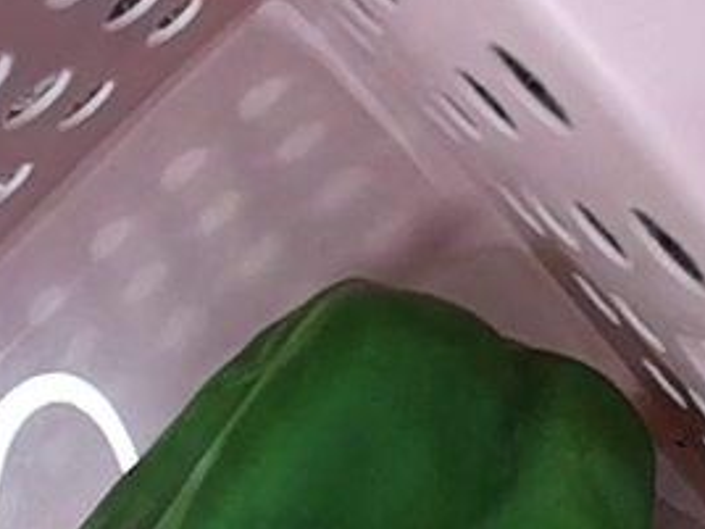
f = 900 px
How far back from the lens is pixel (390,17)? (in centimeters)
7.9 cm.
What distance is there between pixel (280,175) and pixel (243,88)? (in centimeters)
Roughly 1.3 cm in a straight line.
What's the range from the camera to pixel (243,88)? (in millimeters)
Approximately 124 mm.
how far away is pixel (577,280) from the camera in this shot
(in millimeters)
109 mm or so.
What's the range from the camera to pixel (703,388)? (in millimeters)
Pixel (703,388) sits about 88 mm away.
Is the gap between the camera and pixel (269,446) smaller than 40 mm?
No
